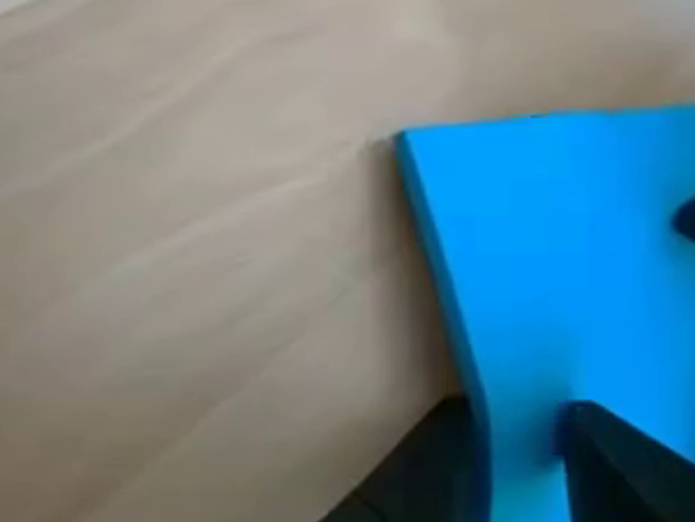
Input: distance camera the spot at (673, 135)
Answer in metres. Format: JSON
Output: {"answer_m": 0.124}
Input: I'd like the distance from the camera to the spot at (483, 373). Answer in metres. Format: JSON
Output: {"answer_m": 0.101}
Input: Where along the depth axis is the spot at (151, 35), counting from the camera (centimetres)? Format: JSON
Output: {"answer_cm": 8.4}
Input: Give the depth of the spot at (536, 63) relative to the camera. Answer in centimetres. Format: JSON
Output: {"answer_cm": 11.3}
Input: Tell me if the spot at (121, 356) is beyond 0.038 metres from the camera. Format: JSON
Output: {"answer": true}
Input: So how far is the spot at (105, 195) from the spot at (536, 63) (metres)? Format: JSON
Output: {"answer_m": 0.067}
